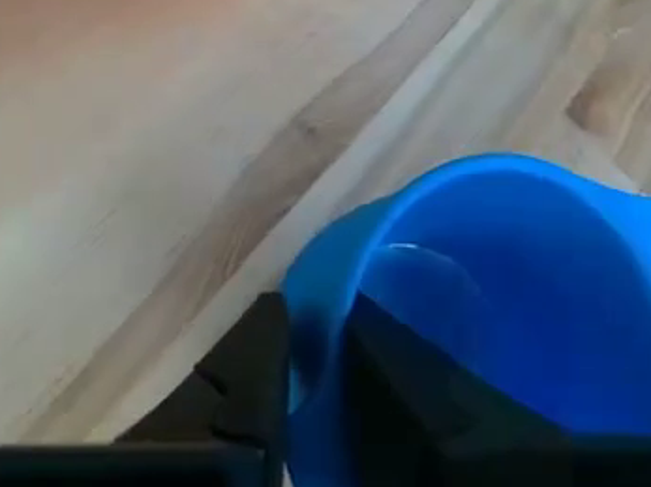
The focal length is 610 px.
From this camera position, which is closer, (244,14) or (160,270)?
(160,270)

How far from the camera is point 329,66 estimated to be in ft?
0.541

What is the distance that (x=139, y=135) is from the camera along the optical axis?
0.454ft

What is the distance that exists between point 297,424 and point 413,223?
6.1cm

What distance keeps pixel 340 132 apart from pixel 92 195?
0.067 metres

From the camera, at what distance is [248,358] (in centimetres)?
7.7

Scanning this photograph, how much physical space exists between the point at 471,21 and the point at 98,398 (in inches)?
6.02

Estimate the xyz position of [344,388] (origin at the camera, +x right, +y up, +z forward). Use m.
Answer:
(0.002, -0.021, 0.092)

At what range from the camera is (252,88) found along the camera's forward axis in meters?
0.154

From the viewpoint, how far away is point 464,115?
0.181 m

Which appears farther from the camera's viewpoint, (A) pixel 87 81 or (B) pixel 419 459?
(A) pixel 87 81

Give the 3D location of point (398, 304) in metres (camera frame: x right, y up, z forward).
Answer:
(0.017, -0.014, 0.149)

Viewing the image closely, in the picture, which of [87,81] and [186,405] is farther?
[87,81]

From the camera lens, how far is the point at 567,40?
0.678ft

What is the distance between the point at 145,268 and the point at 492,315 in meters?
0.082

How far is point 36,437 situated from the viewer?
11.6 cm

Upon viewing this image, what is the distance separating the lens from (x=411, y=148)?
0.170 meters
